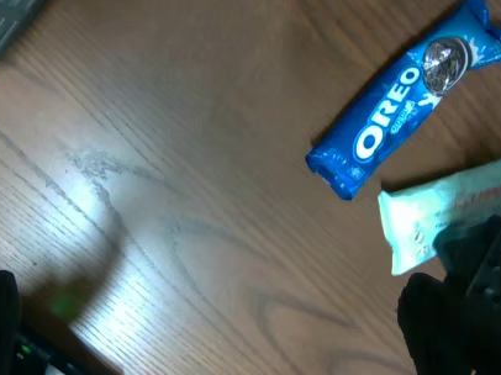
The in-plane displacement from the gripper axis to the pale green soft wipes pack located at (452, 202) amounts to 21.9 cm to the right and 12.3 cm down.
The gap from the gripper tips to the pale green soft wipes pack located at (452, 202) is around 34.0 cm.
